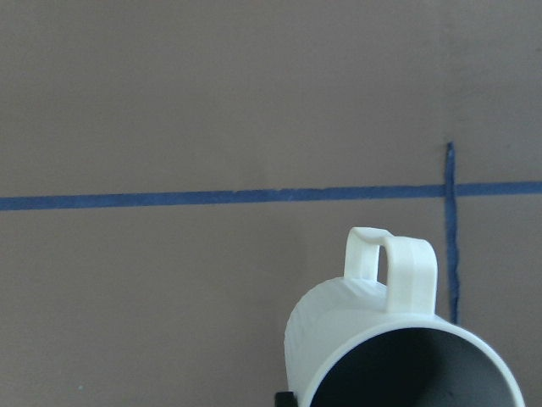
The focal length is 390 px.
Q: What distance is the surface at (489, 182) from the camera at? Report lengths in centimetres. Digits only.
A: 31.0
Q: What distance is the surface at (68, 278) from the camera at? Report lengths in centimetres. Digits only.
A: 29.6
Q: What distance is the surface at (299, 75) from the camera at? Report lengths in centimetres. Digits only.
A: 30.1
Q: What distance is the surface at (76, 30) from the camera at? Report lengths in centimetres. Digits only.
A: 29.2
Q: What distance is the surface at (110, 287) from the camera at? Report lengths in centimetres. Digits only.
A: 29.8
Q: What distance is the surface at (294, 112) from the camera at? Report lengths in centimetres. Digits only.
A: 30.1
